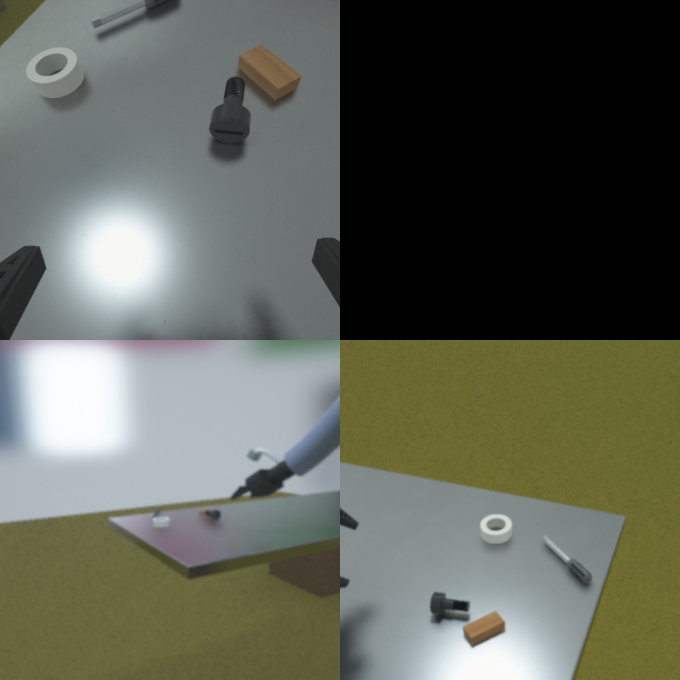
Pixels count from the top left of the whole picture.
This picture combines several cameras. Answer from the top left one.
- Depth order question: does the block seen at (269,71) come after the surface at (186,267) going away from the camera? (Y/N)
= Y.
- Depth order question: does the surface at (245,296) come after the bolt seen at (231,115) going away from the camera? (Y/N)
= N.
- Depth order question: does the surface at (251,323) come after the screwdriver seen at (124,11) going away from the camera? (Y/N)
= N.
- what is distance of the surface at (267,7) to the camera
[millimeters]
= 306
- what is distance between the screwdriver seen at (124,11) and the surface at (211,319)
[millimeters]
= 316
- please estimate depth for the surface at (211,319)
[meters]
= 0.16
